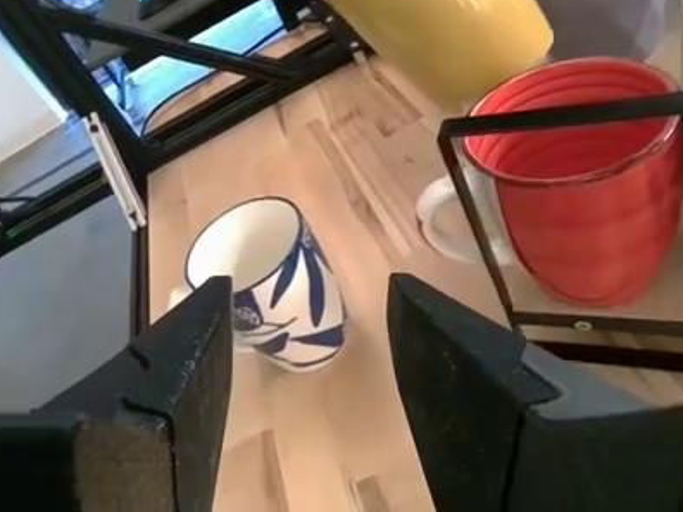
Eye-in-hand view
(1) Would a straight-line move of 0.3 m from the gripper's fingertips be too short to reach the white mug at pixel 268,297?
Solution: no
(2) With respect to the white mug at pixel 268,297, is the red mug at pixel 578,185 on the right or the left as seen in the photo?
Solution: right
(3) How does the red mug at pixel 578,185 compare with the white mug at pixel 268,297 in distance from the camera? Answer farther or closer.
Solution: closer
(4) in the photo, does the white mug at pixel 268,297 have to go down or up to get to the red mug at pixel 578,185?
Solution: up
